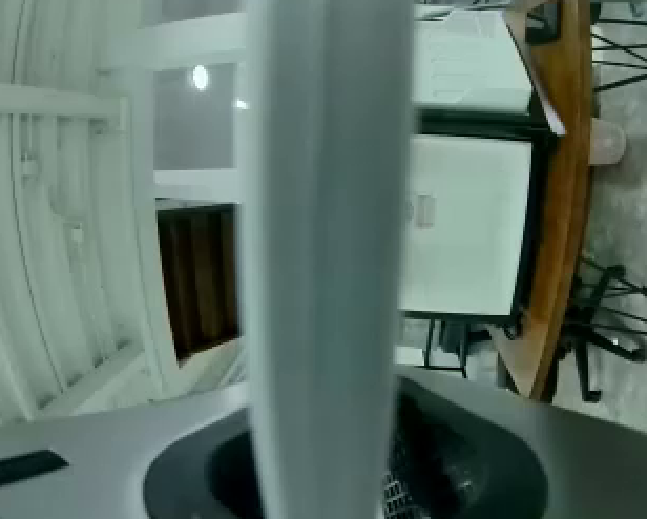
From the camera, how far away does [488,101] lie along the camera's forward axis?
488mm

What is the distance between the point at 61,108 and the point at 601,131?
2682mm

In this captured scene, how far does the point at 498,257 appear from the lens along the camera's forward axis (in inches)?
24.70

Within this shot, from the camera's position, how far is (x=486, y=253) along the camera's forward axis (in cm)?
63.1

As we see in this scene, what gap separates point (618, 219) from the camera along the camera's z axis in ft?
3.541

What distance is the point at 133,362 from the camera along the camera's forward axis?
6.937 ft

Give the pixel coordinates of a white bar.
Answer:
(324, 192)

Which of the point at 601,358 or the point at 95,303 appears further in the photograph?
the point at 95,303

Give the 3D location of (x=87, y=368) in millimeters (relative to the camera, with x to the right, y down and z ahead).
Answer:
(-1585, 781, 1896)

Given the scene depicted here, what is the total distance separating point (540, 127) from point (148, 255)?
228.4cm

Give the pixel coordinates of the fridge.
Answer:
[467, 223]

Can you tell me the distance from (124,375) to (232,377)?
1539mm

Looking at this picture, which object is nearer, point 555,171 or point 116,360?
point 555,171

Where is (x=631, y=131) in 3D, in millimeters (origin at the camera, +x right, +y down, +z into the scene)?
(1322, -499, 928)

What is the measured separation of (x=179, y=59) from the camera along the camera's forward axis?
5.230ft

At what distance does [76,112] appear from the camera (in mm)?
1443

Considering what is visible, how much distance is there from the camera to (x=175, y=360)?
2.459 meters

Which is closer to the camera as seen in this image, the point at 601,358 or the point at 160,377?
the point at 601,358

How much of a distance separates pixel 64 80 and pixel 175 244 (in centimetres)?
139.7
